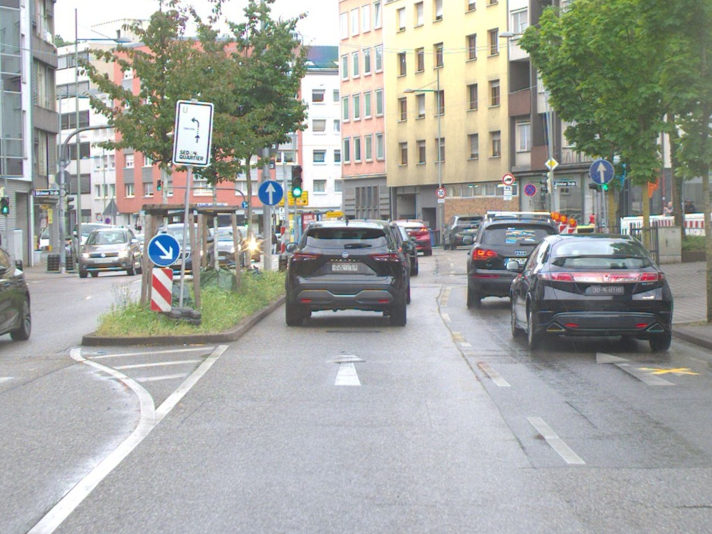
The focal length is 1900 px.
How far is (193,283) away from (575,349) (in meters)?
6.65

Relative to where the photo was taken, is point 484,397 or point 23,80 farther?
point 23,80

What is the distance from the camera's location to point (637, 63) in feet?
121

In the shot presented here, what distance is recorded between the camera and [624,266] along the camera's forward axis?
22.7 metres

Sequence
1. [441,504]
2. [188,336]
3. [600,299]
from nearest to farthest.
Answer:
[441,504] → [600,299] → [188,336]

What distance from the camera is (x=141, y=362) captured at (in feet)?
67.5

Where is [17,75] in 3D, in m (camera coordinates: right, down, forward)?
(-12.14, -6.83, 68.28)

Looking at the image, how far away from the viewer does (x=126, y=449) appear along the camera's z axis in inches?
501

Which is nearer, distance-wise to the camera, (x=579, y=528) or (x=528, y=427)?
(x=579, y=528)

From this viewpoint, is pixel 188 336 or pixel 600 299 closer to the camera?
pixel 600 299

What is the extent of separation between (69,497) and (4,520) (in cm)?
117

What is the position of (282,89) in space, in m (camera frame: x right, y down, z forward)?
(-1.53, -3.66, 39.51)

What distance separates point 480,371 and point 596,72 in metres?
27.0

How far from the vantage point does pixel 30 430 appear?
14.0 meters

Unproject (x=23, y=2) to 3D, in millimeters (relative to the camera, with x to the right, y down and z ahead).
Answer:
(-11996, -9476, 68725)

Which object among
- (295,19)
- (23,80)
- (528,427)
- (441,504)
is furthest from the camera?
(23,80)

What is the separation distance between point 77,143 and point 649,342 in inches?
1913

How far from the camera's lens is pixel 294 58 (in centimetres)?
3923

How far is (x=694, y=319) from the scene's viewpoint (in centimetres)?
2797

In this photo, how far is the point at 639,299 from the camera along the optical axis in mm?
22714

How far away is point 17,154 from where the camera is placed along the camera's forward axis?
68.3 meters

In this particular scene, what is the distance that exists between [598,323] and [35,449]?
10.8 meters

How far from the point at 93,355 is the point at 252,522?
481 inches
